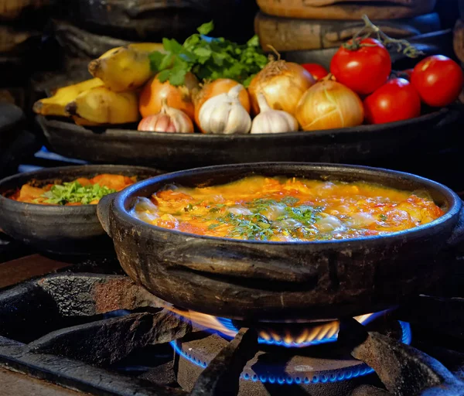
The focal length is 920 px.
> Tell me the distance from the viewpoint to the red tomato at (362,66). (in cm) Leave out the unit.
104.8
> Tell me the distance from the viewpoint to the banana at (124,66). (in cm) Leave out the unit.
107.7
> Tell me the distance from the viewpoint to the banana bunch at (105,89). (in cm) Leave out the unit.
107.8
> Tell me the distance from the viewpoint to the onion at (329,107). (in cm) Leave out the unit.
101.7
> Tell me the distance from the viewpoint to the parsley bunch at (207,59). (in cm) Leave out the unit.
111.2
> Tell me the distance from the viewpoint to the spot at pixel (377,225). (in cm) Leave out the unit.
73.0
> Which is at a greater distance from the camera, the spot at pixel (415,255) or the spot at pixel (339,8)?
spot at pixel (339,8)
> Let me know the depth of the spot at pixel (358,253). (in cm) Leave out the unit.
65.7
